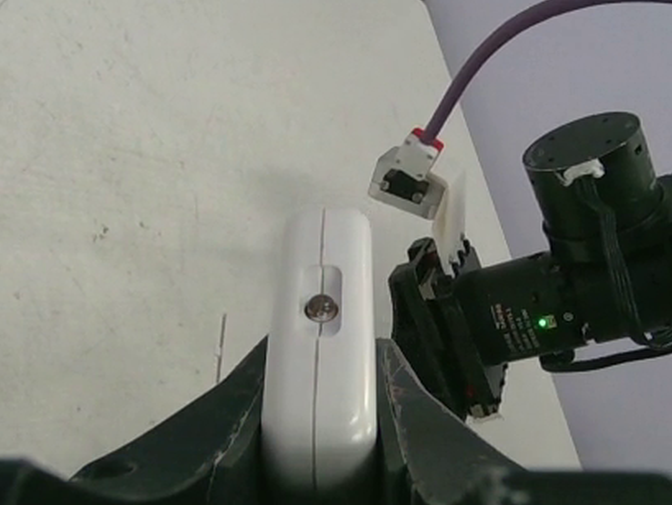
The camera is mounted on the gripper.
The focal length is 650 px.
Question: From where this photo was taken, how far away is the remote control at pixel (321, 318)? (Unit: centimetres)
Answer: I'd say 9.5 cm.

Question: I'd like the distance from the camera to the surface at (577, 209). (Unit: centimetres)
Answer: Approximately 29.9 cm.

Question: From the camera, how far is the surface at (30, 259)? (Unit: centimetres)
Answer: The depth is 27.3 cm.

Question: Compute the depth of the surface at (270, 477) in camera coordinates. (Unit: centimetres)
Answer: It's 7.0 cm away.

